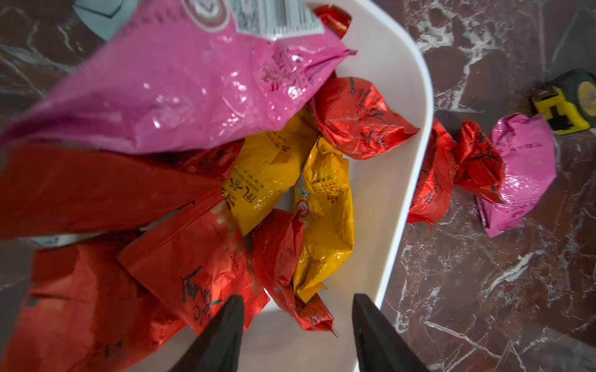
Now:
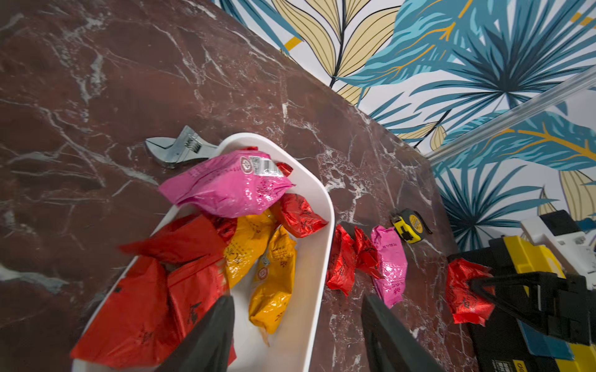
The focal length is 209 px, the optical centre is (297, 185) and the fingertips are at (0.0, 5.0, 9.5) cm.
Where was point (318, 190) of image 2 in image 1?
[403, 59]
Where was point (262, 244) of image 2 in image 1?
[292, 171]
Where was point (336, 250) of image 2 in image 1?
[423, 164]
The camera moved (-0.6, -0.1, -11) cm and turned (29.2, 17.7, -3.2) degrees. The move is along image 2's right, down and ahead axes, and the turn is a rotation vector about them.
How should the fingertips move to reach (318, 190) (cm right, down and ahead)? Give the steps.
Same point in image 1: (403, 59)
Lens distortion: small
Corrected for the turn = (403, 59) rotated by (-29.2, -17.7, 3.2) degrees = (324, 187)
Parallax in x = 324 − 318 = 6 px, too small to triangulate
Depth ≈ 28.5 cm
Right of the camera = (x − centre x) × depth / focal length = (318 − 297) × 28.5 / 209 = 2.9 cm
Down from the camera = (y − centre y) × depth / focal length = (190 − 185) × 28.5 / 209 = 0.7 cm
From the fingertips = (right, down, depth) − fingertips = (2.9, 0.7, 28.5) − (0.0, 5.0, 9.5) = (2.9, -4.3, 19.0) cm
If I closed now, would that point be between the fingertips? no
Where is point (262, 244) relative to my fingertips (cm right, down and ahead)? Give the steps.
Same point in image 1: (292, 171)
Lens distortion: small, but non-square pixels can throw off triangulation
Depth ≈ 23.2 cm
Right of the camera ≈ -3.8 cm
Down from the camera ≈ 6.2 cm
From the fingertips = (right, down, depth) − fingertips = (-3.8, 6.2, 23.2) − (0.0, 5.0, 9.5) = (-3.8, 1.2, 13.7) cm
If I closed now, would that point be between the fingertips? no
